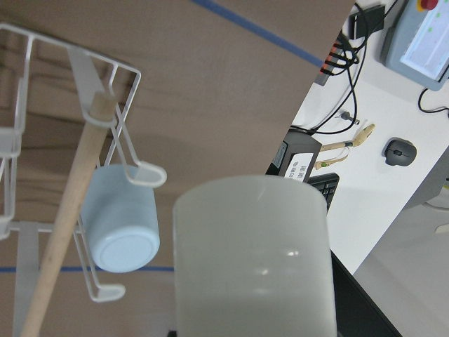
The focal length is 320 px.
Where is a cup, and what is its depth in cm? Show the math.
Pixel: (119, 217)
Endpoints: (112, 165), (125, 272)
Size in the image = √((125 - 112)² + (272 - 165)²) = 108 px
True size ≈ 9.9 cm
Distance = focal length · true size / size in the image = 320 · 9.9 / 108 = 29.3 cm
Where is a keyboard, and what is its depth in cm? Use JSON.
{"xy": [325, 182], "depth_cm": 75.2}
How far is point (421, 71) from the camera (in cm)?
67.2
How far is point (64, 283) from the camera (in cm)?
47.3
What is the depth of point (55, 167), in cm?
37.7
